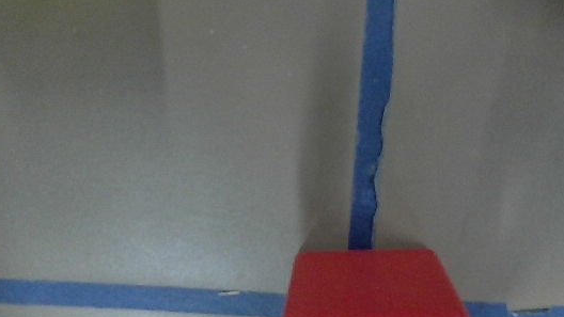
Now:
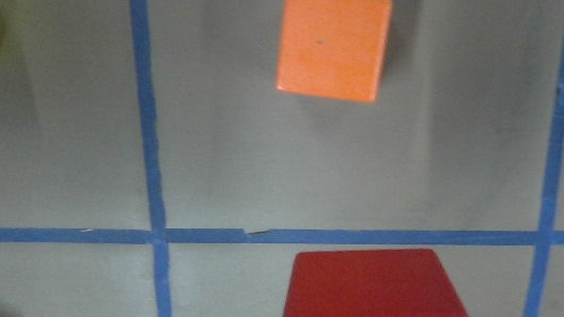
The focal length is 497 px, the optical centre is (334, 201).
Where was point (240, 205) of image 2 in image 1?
[511, 263]
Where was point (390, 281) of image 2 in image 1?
moved
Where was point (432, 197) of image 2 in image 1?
out of view
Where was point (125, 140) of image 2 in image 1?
[326, 136]
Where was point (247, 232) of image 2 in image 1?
[511, 308]
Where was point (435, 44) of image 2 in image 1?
out of view
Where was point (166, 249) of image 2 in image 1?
out of view
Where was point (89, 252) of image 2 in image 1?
out of view
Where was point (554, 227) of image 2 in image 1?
out of view
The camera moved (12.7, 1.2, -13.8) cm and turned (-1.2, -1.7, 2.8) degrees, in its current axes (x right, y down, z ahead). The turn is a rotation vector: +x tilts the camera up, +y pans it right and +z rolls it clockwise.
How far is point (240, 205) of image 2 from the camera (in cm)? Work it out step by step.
Match in image 1: (511, 263)
Lens distortion: small
With the camera's turn undone = (511, 263) rotated by (1.2, 1.7, -2.8) degrees = (530, 244)
Shift in x = 530 - 240 = 290 px
Pixels from centre = 530 - 334 = 196 px
Depth = (focal length * move right - pixels from centre * move ahead) / shift = (497 * 12.7 - 196 * (-13.8)) / 290 = (6311.9 - (-2704.8)) / 290 = 9016.7 / 290 = 31.1 cm
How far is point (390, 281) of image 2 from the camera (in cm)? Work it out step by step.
Match in image 1: it moved, so can't triangulate
Estimated depth ≈ 14.8 cm
